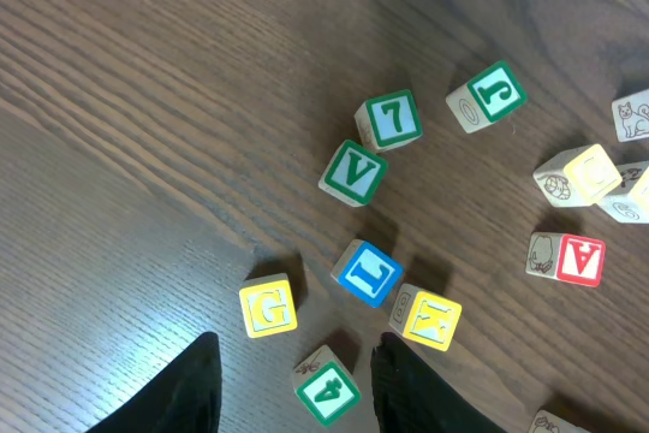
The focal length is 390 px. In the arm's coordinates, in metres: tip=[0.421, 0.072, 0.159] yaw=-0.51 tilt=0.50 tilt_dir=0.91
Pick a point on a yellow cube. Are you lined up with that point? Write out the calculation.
Yellow cube: pixel (265, 292)
Spot straight below the gripper: (273, 282)
Gap right in the picture ≈ -0.004 m
Gap up in the picture ≈ -0.007 m
Picture right, in the arm's axes = (cos(yaw), sin(yaw)) = (cos(-0.51), sin(-0.51)) = (0.873, -0.488)
Picture up, in the arm's axes = (-sin(yaw), cos(yaw)) = (0.488, 0.873)
Move = gap right × picture right + gap up × picture up = -0.004 × (0.873, -0.488) + (-0.007) × (0.488, 0.873) = (-0.007, -0.004) m
Goal = tip + move = (0.421, 0.072) + (-0.007, -0.004) = (0.414, 0.068) m
Distance to move = √((-0.007)² + (-0.004)²) = 0.008 m
Lined up (within 0.02 m)? 0.008 < 0.02, so yes
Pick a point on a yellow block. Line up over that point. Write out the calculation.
Yellow block: pixel (436, 312)
Spot straight below the gripper: (273, 282)
Gap right in the picture ≈ 0.099 m
Gap up in the picture ≈ -0.018 m
Picture right, in the arm's axes = (cos(yaw), sin(yaw)) = (cos(-0.51), sin(-0.51)) = (0.873, -0.488)
Picture up, in the arm's axes = (-sin(yaw), cos(yaw)) = (0.488, 0.873)
Move = gap right × picture right + gap up × picture up = 0.099 × (0.873, -0.488) + (-0.018) × (0.488, 0.873) = (0.078, -0.064) m
Goal = tip + move = (0.421, 0.072) + (0.078, -0.064) = (0.499, 0.008) m
Distance to move = √(0.078² + (-0.064)²) = 0.101 m
Lined up to begin with (within 0.02 m)? 0.101 ≥ 0.02, so no
